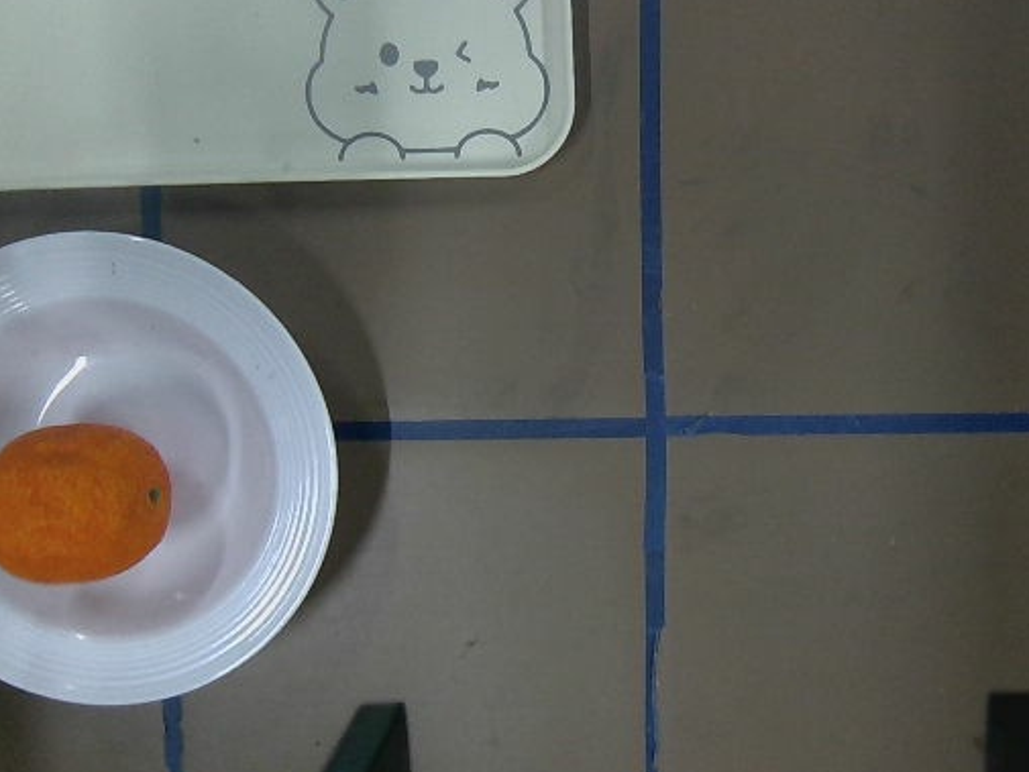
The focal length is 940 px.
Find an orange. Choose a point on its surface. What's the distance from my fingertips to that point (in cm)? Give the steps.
Where the fingertips would meet: pixel (693, 726), depth ≈ 16.0 cm
Orange: pixel (72, 495), depth ≈ 40.3 cm
Forward = object depth − fingertip depth = 40.3 − 16.0 = 24.3 cm
Right of the fingertips ≈ -25.0 cm
Down from the fingertips ≈ -0.7 cm
Distance = √(forward² + right² + down²) = √(24.3² + (-25.0)² + (-0.7)²) = 34.9 cm
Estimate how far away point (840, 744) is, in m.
0.483
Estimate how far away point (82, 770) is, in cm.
48.2
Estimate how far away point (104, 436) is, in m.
0.423
